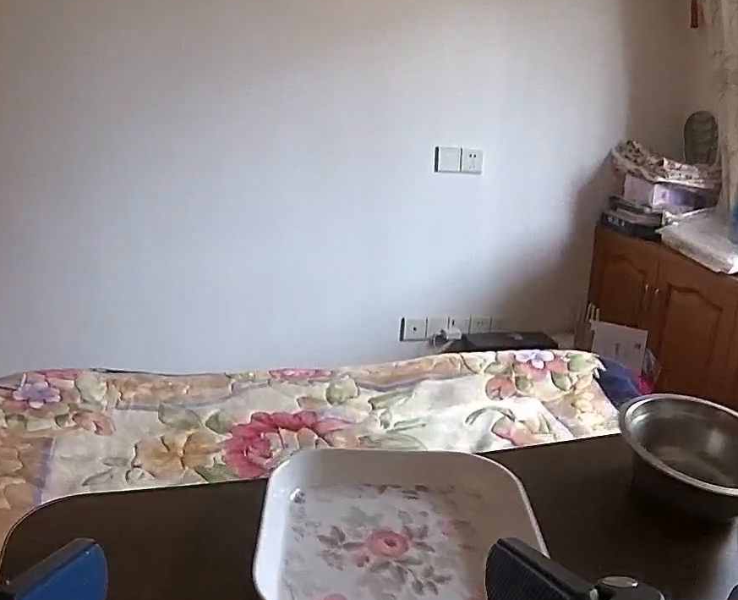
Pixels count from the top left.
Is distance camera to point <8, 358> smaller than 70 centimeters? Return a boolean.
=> false
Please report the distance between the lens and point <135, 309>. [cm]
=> 188.7 centimeters
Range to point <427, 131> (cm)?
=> 196.8 centimeters
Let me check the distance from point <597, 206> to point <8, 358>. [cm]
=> 210.9 centimeters
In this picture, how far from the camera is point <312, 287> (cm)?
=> 202.0 centimeters
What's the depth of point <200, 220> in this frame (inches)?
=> 73.4 inches
